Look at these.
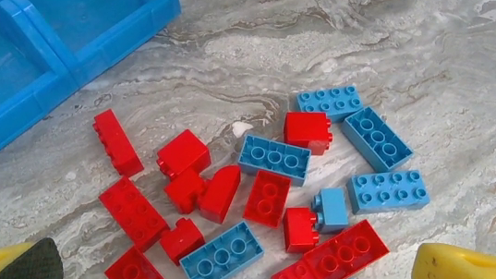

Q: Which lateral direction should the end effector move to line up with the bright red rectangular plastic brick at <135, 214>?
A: Left
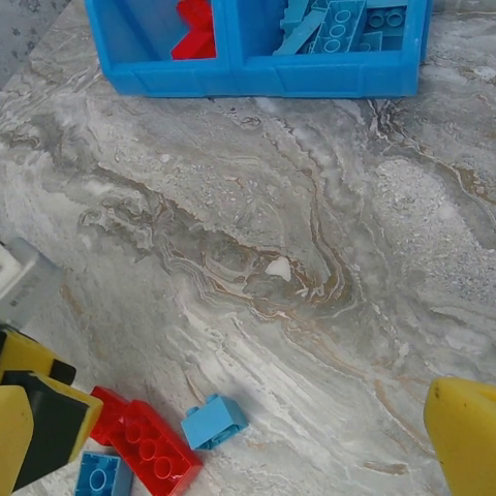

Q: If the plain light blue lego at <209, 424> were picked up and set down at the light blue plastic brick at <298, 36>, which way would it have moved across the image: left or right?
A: Right
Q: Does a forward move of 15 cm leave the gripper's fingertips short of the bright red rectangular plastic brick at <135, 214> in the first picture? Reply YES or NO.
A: YES
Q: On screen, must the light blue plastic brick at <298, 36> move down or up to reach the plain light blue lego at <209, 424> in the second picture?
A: Down
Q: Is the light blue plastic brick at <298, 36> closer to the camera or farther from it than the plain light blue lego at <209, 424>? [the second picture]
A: Farther
